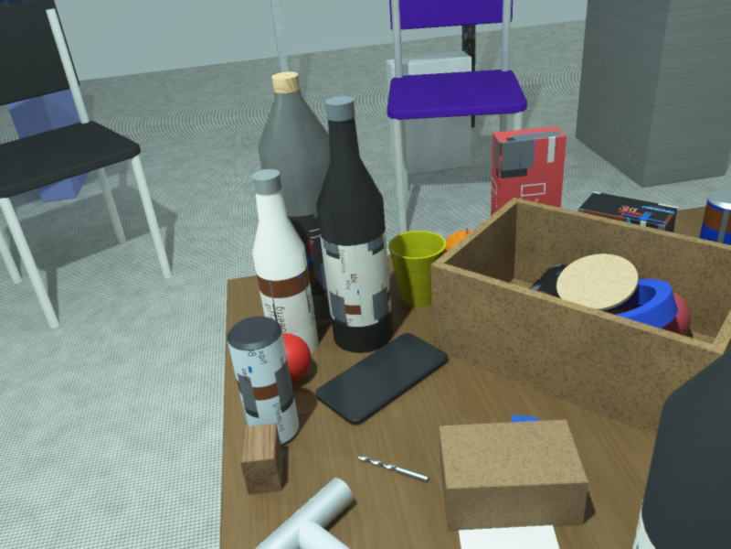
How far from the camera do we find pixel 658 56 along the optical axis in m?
2.25

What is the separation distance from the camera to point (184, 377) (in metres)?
1.74

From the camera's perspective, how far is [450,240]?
2.945 feet

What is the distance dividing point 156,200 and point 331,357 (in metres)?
2.17

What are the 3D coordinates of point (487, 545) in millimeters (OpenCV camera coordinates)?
(104, 231, 560)

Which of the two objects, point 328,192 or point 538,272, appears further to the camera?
point 538,272

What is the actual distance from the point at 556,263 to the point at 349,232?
0.997 ft

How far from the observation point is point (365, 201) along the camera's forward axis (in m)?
0.71

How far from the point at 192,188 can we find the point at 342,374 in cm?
226.3

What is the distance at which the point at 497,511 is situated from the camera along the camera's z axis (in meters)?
0.56

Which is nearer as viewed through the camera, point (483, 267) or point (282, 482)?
point (282, 482)

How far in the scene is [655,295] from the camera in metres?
0.68

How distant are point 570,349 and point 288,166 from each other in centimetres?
36.9

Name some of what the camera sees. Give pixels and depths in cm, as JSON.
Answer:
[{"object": "bottle", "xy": [353, 240], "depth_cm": 72.0}, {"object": "box", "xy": [512, 475], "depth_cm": 55.5}, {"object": "block", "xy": [261, 458], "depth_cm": 60.8}, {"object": "cup", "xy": [418, 268], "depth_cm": 83.6}]

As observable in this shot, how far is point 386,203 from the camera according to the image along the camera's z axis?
2554mm

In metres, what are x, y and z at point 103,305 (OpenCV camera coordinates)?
(-0.833, 0.097, 2.084)

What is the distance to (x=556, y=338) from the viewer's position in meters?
0.67

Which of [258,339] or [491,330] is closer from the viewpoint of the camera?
[258,339]
